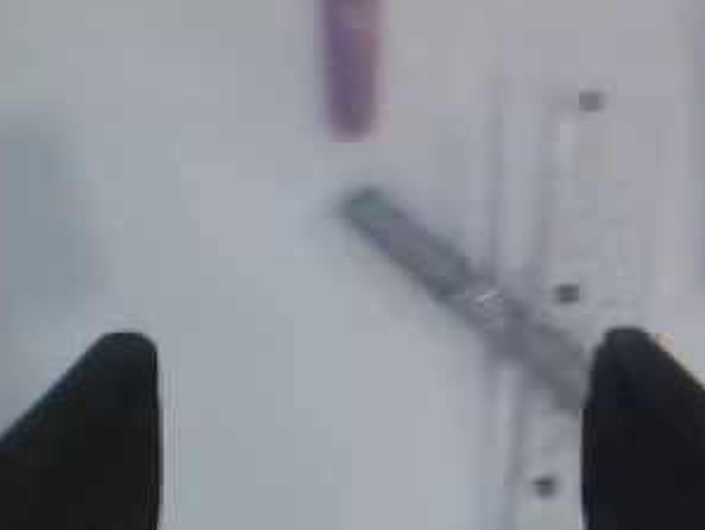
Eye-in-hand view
What's the distance to point column 701, row 281 from the camera position? -> Maybe 317 mm.
What's the distance to point column 271, row 386 from the camera position? -> Maybe 303 mm.
What's the distance to point column 13, row 310 from the camera position? -> Maybe 294 mm.
What's the distance to point column 321, row 198 from the camera position? -> Maybe 304 mm.
